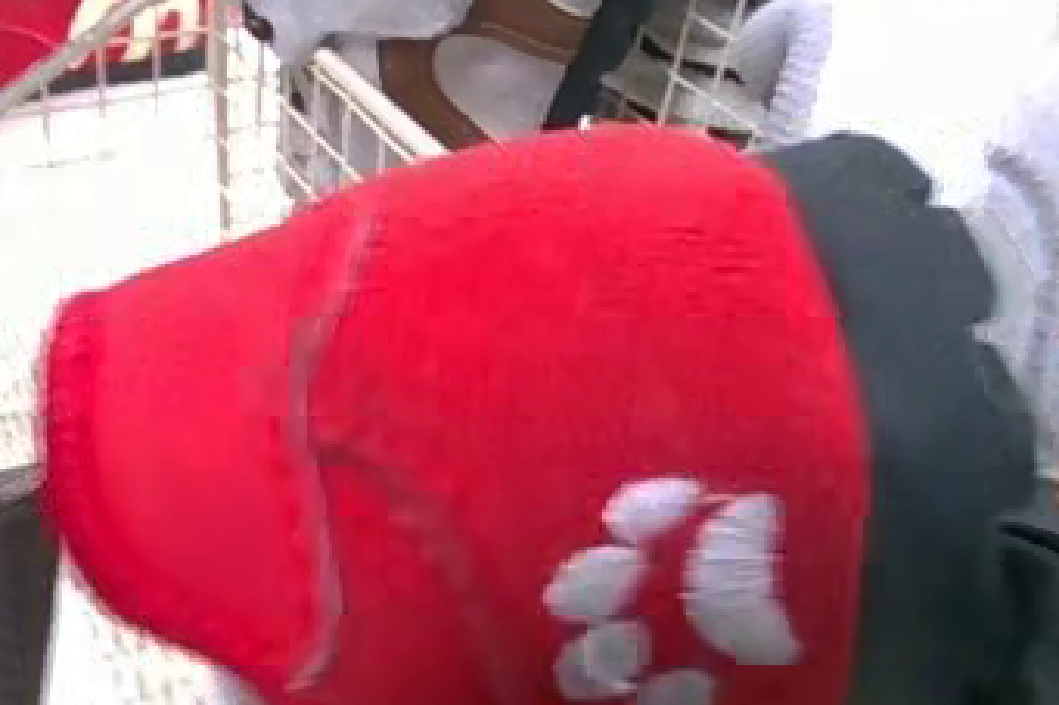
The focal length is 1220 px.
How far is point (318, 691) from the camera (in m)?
0.08
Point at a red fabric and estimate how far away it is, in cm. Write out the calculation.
Location: (336, 436)
Endpoints: (190, 651), (855, 383)
Size in the image = sqrt((855 - 190)^2 + (651 - 383)^2) = 717 px
Physical size: about 4.9 cm
Depth = focal length * physical size / size in the image = 1220 * 4.9 / 717 = 8.3 cm
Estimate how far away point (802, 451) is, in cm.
7.4
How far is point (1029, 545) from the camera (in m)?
0.09
